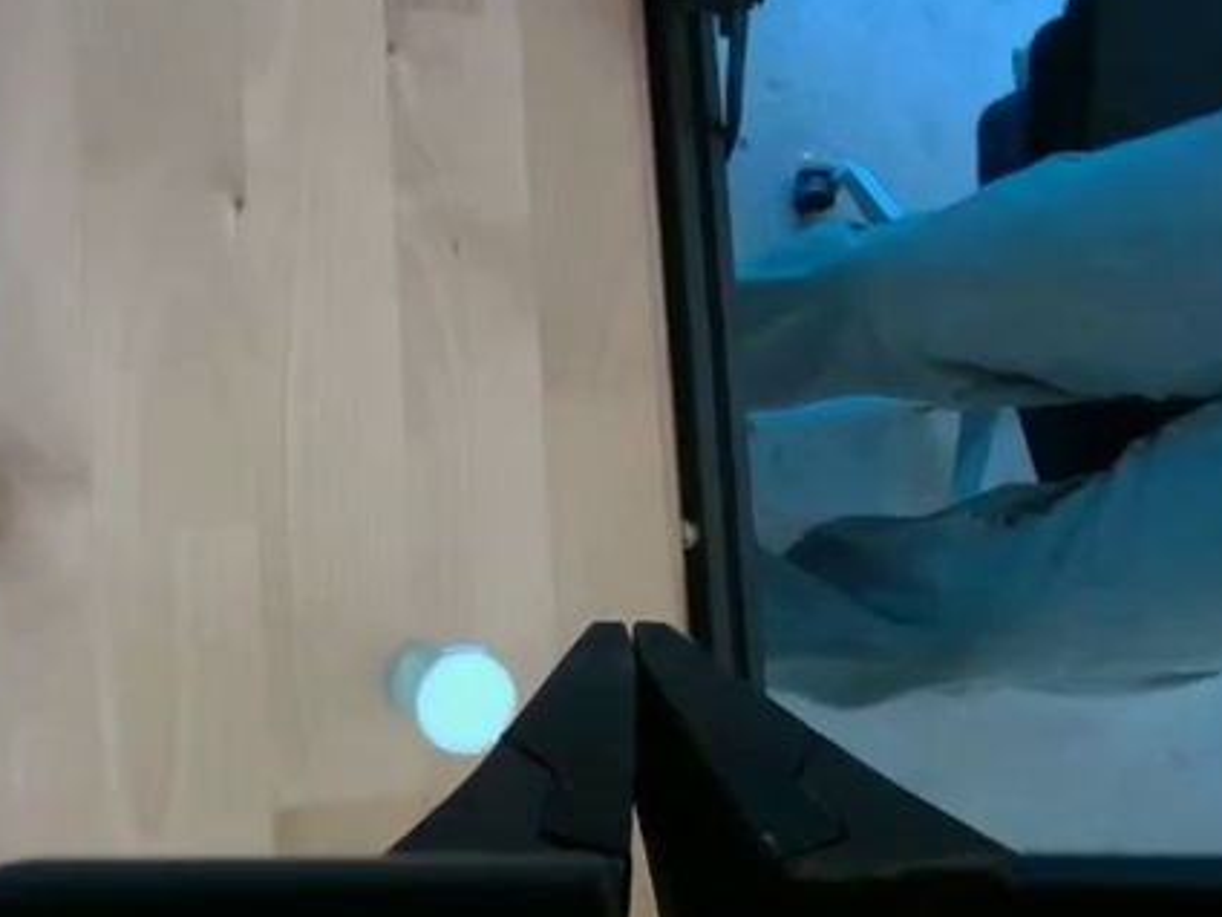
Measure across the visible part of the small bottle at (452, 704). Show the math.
True span ~ 2.8 cm
Endpoints: (452, 644), (452, 754)
Span in the image = 754 - 644 = 110 px
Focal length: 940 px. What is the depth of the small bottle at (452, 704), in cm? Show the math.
Distance from the camera = focal length * true span / span in the image = 940 * 2.8 / 110 = 23.9 cm
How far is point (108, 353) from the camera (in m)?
0.278
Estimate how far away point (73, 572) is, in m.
0.271
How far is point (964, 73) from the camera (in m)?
1.417
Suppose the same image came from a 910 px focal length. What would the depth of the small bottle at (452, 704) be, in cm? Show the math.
Distance from the camera = focal length * true span / span in the image = 910 * 2.8 / 110 = 23.2 cm
